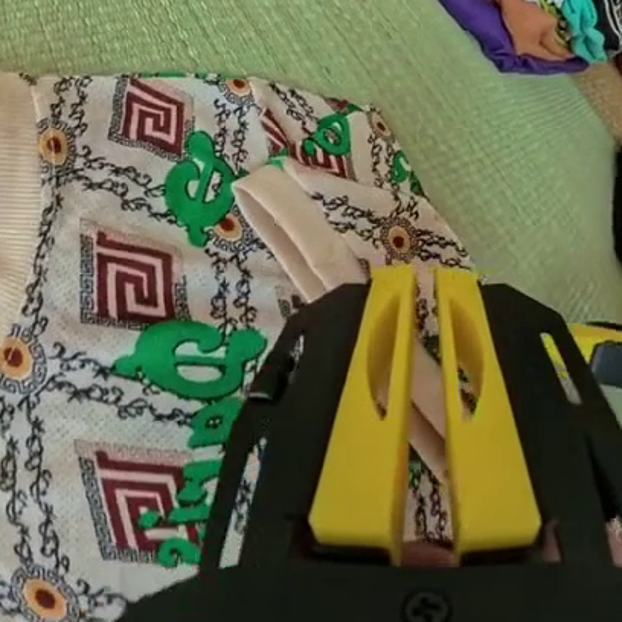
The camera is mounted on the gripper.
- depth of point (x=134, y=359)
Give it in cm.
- The distance between the camera and point (x=134, y=359) comes out to 19.9 centimeters.
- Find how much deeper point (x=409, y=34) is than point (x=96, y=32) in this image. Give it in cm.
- The difference in camera distance, point (x=409, y=34) minus point (x=96, y=32), is 16.5 centimeters.
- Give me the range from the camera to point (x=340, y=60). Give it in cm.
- Seen from the camera, point (x=340, y=60) lies at a depth of 33.7 centimeters.
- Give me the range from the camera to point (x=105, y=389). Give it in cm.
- Measured from the camera, point (x=105, y=389) is 19.0 centimeters away.
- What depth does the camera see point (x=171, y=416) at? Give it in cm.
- Point (x=171, y=416) is at a depth of 19.8 centimeters.
